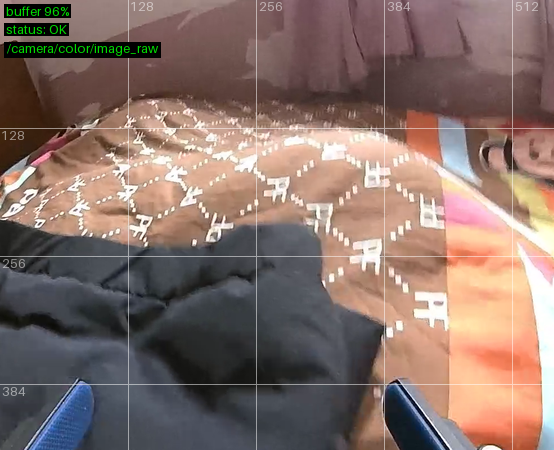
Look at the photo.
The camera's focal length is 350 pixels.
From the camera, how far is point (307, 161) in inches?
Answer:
14.9
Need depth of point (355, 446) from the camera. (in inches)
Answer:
5.8
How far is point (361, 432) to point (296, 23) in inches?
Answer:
35.2
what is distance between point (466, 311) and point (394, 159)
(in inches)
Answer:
7.3
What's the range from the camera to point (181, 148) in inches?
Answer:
23.8
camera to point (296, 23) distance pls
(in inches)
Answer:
30.9
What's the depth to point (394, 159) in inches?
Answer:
13.5
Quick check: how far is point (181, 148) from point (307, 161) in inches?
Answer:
12.3
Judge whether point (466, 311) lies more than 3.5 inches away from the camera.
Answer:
Yes.
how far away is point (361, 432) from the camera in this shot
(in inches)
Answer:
6.1
